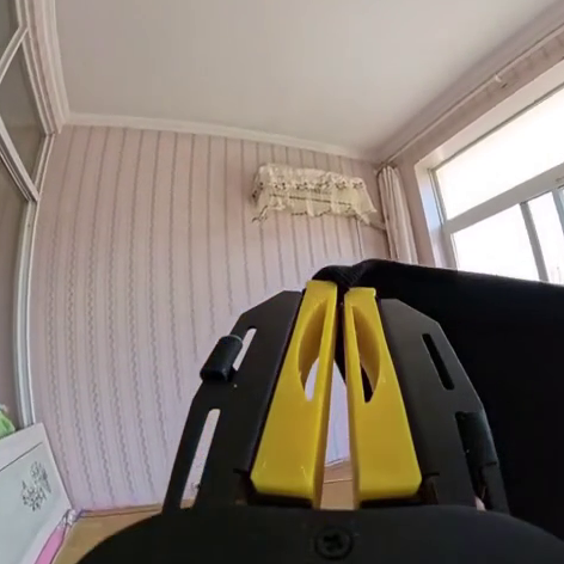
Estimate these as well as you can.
Measured from the camera, the point at column 342, row 187 is 9 feet away.
In this photo, of the point at column 212, row 44 and the point at column 418, row 478, the more distant one is the point at column 212, row 44.
The estimated distance from the point at column 212, row 44 to the point at column 441, row 465 is 8 feet.
The range from the camera to the point at column 294, row 159 is 9 feet.
Out of the point at column 441, row 465 and the point at column 87, row 134, closest to the camera is the point at column 441, row 465.
The camera is separated from the point at column 65, row 367 by 6 feet.
